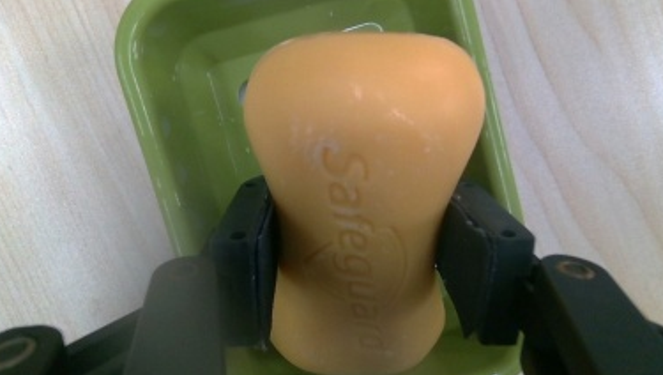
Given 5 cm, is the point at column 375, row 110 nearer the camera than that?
no
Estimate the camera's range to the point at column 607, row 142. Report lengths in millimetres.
143
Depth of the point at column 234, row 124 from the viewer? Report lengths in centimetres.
12.2
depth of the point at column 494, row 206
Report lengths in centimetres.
8.0
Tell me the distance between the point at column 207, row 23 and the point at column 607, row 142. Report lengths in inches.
5.7
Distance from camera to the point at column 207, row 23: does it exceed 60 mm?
yes
